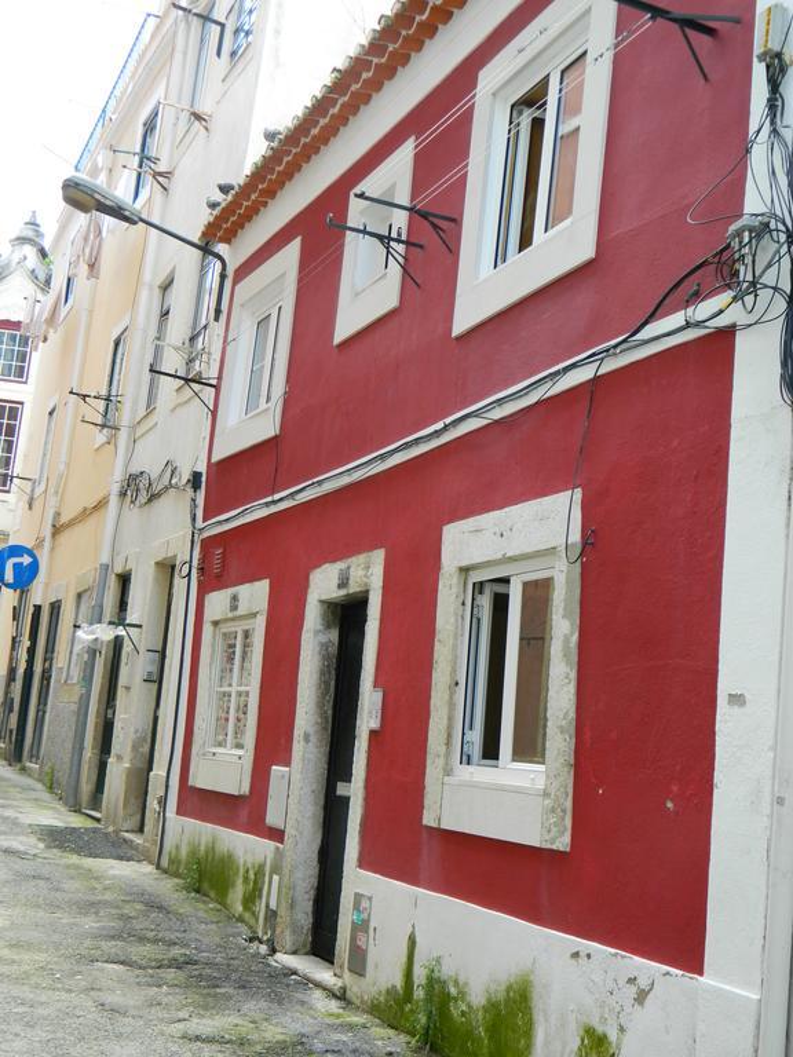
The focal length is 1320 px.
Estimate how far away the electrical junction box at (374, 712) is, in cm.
737.1
